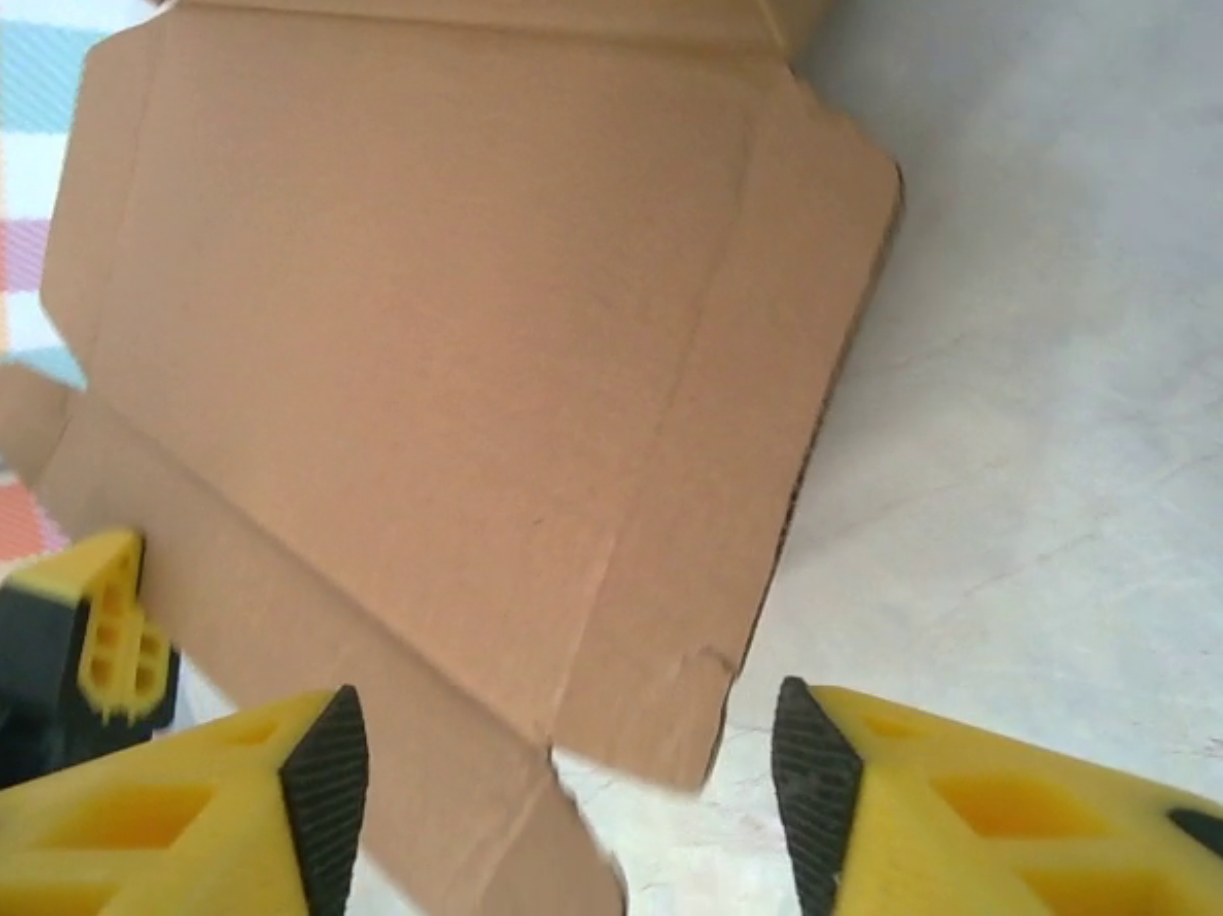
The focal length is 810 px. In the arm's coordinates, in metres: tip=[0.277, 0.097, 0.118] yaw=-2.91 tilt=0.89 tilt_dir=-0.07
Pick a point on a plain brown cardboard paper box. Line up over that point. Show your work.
Plain brown cardboard paper box: at (466, 245)
Where the gripper would land: (983, 515)
Error right in the image ≈ -0.114 m
Error up in the image ≈ 0.054 m
Image right, in the arm's axes = (cos(yaw), sin(yaw)) = (cos(-2.91), sin(-2.91)) = (-0.973, -0.230)
Image up, in the arm's axes = (-sin(yaw), cos(yaw)) = (0.230, -0.973)
Move = error right × image right + error up × image up = -0.114 × (-0.973, -0.230) + 0.054 × (0.230, -0.973) = (0.123, -0.026) m
Goal = tip + move = (0.277, 0.097) + (0.123, -0.026) = (0.400, 0.071) m
Distance to move = √(0.123² + (-0.026)²) = 0.126 m
Already lined up (within 0.02 m)? 0.126 ≥ 0.02, so no
